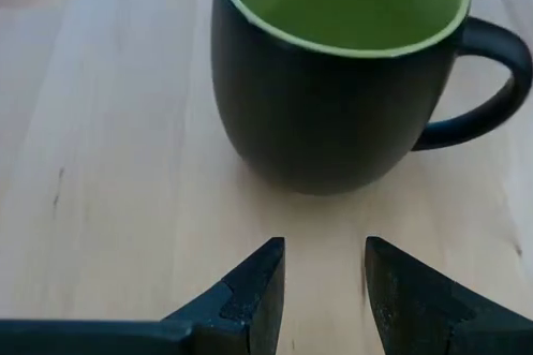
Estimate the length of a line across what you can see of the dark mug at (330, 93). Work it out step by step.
Actual size ≈ 12.5 cm
Opposite edges: (216, 93), (527, 93)
Size in the image = 527 - 216 = 311 px
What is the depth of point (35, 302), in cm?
16.4
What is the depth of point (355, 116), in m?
0.12
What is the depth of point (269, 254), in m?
0.09
